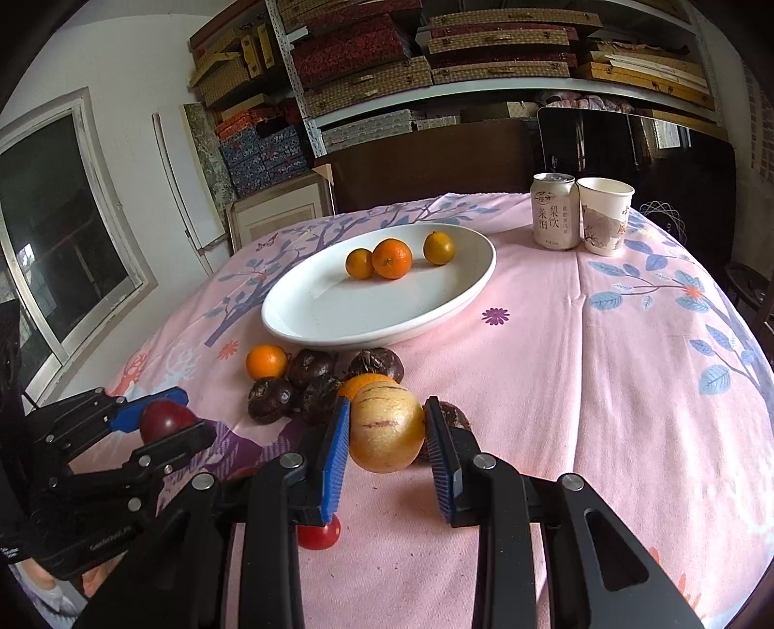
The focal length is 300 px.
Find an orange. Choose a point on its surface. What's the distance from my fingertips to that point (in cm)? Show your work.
Where the fingertips would meet: at (391, 412), depth ≈ 12.9 cm
Orange: at (391, 256), depth ≈ 31.3 cm
Forward = object depth − fingertip depth = 31.3 − 12.9 = 18.4 cm
Right of the fingertips ≈ 0.1 cm
Down from the fingertips ≈ -11.5 cm
Straight-line distance = √(forward² + right² + down²) = √(18.4² + 0.1² + (-11.5)²) = 21.7 cm
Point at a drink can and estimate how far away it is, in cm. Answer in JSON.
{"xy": [555, 190], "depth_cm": 27.6}
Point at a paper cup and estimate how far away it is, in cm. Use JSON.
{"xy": [605, 200], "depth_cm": 23.5}
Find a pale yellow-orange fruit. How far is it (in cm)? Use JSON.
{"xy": [385, 415], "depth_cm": 11.6}
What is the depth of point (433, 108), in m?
0.997
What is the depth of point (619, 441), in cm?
13.2
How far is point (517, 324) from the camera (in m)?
0.240
